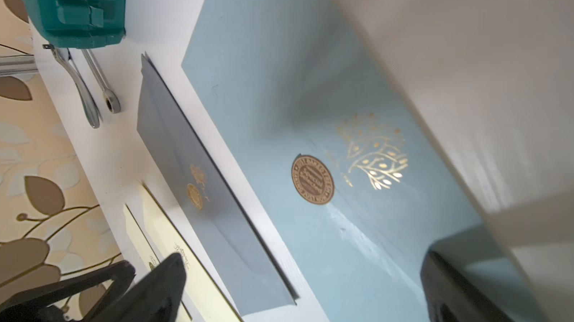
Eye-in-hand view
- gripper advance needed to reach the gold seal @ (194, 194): 11.9 cm
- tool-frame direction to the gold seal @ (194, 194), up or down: down
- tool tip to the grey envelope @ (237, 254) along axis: 8.0 cm
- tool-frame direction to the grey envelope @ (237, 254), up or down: down
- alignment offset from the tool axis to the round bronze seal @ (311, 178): right: 0.6 cm / up: 1.0 cm
